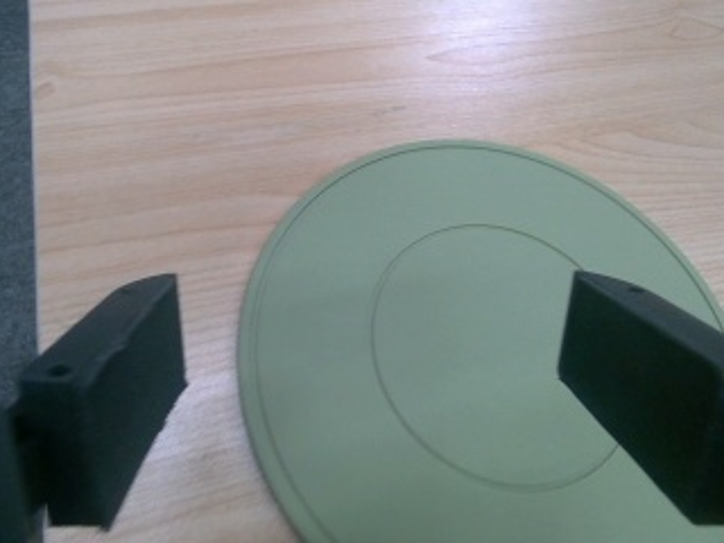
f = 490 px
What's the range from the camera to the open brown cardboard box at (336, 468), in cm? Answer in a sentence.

No open brown cardboard box in view, so I can't say.

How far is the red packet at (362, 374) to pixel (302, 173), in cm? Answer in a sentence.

I can't see the red packet here.

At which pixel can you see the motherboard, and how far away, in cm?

I can't spot any motherboard.

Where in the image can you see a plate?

(476, 349)

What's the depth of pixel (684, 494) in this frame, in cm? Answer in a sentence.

In this image, the depth of pixel (684, 494) is roughly 7.5 cm.

